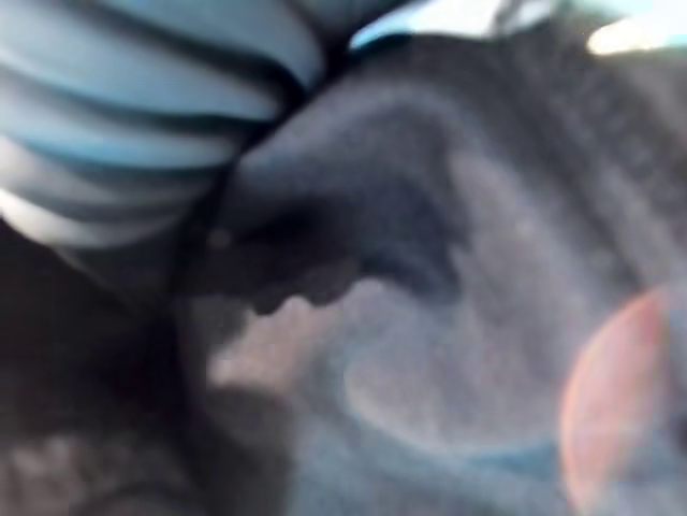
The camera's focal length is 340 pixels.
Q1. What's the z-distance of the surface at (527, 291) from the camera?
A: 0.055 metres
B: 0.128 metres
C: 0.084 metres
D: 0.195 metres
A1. C: 0.084 metres

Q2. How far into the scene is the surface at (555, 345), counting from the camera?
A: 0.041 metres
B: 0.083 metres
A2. B: 0.083 metres

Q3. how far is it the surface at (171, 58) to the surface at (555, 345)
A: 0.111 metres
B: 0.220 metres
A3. A: 0.111 metres

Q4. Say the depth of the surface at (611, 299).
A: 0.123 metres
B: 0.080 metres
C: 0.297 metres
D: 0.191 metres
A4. B: 0.080 metres

